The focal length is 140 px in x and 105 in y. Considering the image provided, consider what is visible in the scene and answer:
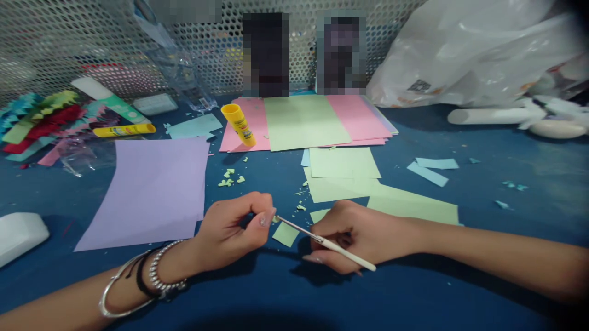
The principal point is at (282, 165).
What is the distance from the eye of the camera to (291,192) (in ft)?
0.71

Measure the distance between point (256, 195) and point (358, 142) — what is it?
0.23 metres

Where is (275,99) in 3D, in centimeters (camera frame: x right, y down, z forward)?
(-1.6, -21.0, 34.7)

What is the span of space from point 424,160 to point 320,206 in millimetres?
202

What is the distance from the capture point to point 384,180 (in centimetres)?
22.0

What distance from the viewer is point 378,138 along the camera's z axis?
26.3 centimetres

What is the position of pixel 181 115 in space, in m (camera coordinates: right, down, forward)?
(-0.239, -0.154, 0.339)

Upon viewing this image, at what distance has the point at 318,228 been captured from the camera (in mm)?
140

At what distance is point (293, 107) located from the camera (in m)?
0.33

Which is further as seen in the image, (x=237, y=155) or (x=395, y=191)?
(x=237, y=155)

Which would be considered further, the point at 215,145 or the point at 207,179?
the point at 215,145

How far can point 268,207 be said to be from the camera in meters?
0.12

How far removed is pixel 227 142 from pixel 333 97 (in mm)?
283

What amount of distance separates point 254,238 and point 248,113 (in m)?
0.32

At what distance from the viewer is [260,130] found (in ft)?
0.95

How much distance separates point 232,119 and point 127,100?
324mm

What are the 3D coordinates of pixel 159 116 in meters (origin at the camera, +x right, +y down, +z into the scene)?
(-0.290, -0.153, 0.340)

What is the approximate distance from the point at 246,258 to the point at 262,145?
8.58 inches

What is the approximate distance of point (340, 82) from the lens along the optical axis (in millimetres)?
307

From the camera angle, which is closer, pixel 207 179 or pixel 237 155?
pixel 207 179

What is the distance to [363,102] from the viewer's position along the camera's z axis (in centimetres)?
32.4
